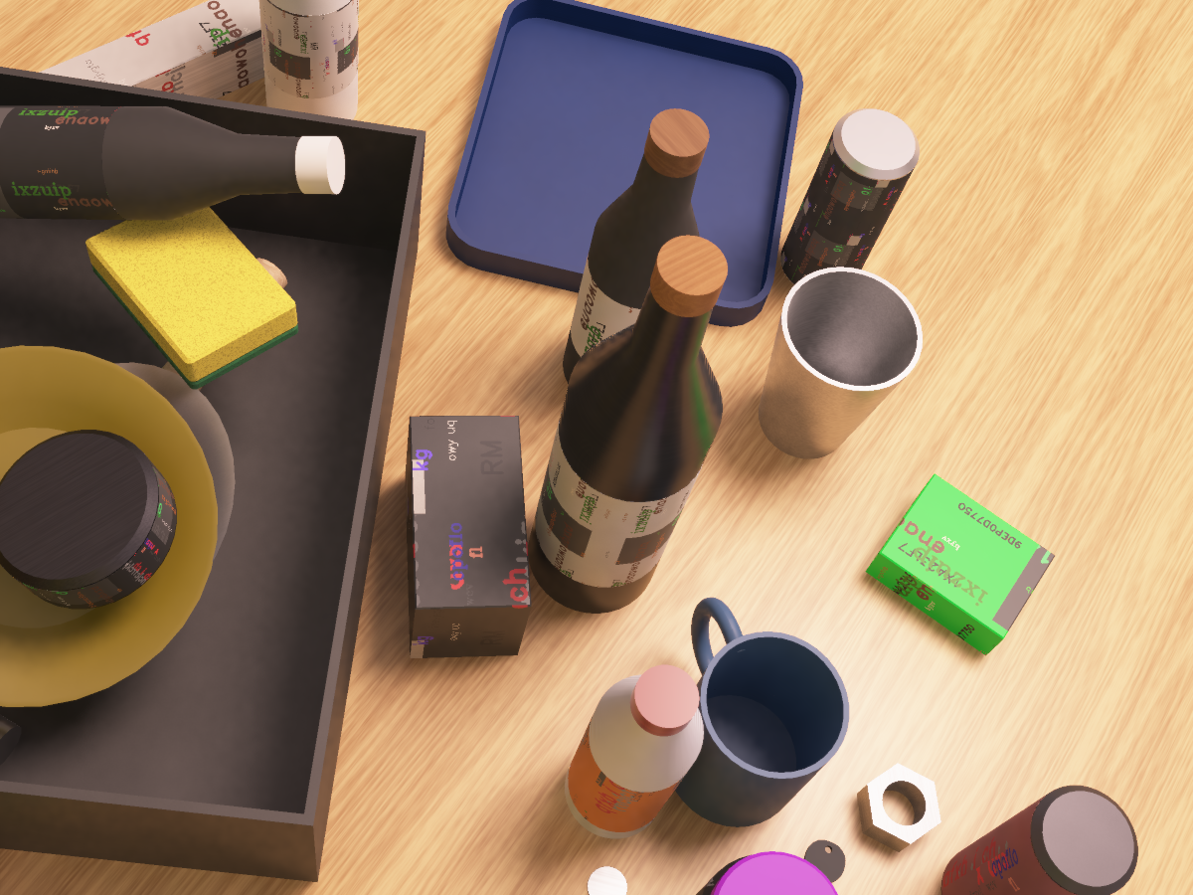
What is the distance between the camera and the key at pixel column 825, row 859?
About 0.839 metres
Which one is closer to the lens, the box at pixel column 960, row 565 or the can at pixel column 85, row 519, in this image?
The can
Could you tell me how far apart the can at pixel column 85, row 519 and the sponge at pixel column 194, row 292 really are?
About 0.143 metres
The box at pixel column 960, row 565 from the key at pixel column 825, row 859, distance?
About 0.191 metres
